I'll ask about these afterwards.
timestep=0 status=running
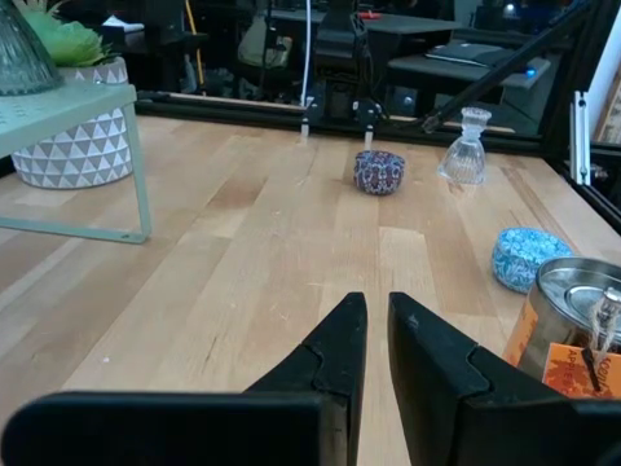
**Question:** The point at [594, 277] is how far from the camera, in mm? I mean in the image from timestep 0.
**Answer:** Approx. 229 mm.

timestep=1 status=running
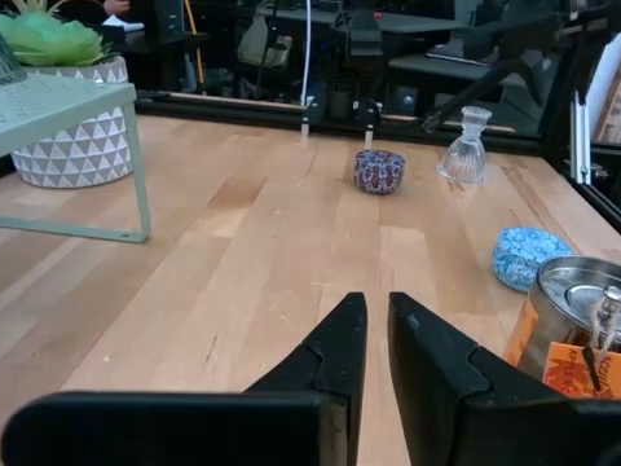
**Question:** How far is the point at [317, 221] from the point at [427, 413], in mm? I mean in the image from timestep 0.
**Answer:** Approx. 388 mm.

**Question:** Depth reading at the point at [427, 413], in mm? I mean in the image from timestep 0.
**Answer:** Approx. 71 mm.

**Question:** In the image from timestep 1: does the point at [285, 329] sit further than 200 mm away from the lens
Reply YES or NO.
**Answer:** YES.

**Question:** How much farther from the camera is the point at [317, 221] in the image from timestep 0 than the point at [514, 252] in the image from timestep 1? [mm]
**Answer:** 103 mm.

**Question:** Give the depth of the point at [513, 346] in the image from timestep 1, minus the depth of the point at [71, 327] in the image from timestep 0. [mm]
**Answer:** -61 mm.

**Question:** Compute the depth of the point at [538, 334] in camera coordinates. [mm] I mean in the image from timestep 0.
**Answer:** Approx. 217 mm.

